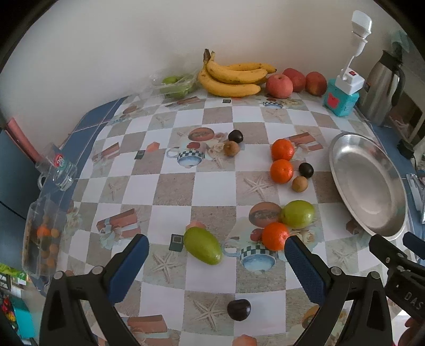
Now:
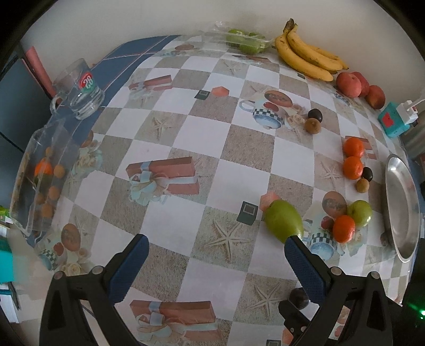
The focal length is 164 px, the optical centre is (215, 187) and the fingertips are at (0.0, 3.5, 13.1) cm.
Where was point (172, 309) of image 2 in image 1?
[136, 322]
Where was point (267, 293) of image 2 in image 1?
[207, 307]
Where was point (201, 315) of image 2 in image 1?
[156, 326]
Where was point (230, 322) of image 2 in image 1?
[180, 332]
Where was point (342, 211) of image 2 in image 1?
[276, 218]
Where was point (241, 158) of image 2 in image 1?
[168, 200]
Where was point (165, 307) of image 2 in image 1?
[131, 320]
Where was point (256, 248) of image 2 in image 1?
[188, 270]
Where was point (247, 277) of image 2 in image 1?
[185, 293]
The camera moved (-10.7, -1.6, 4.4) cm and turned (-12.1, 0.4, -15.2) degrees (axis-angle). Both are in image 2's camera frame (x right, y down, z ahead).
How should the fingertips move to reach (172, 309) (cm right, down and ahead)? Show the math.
Match in image 1: (136, 322)
Lens distortion: too large to triangulate
Depth ≈ 14.0 cm
Right of the camera ≈ -4.8 cm
Down from the camera ≈ 13.6 cm
Offset = (right, down, depth) - fingertips = (-4.8, 13.6, 14.0) - (0.0, 3.5, 13.1) = (-4.8, 10.1, 0.9) cm
Between the fingers? no
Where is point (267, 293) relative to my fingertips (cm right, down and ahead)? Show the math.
Match in image 1: (207, 307)
Lens distortion: too large to triangulate
Depth ≈ 15.5 cm
Right of the camera ≈ 6.1 cm
Down from the camera ≈ 12.4 cm
Offset = (right, down, depth) - fingertips = (6.1, 12.4, 15.5) - (0.0, 3.5, 13.1) = (6.1, 8.9, 2.4) cm
Between the fingers? no
